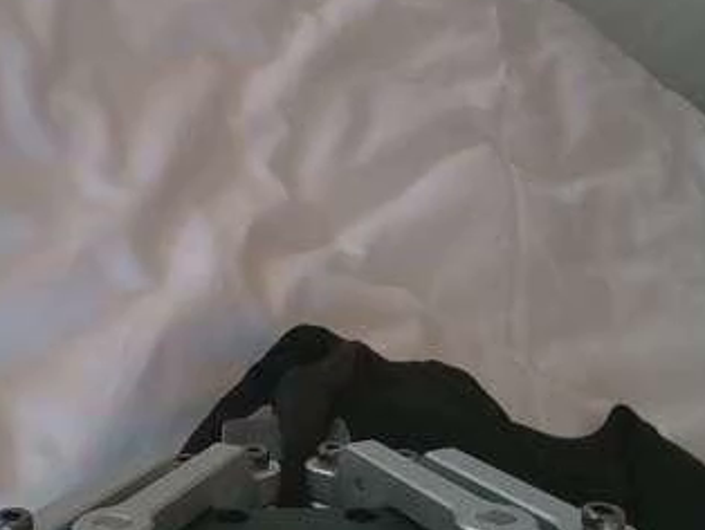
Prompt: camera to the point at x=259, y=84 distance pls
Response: 0.567 metres

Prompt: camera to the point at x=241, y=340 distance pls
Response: 0.364 metres

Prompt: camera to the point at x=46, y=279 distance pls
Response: 0.328 metres

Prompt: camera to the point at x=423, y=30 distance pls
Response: 0.849 metres

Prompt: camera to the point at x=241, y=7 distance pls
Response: 0.627 metres

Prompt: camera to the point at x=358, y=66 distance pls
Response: 0.686 metres

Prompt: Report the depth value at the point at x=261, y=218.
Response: 0.437 metres

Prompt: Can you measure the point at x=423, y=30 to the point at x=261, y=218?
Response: 0.472 metres

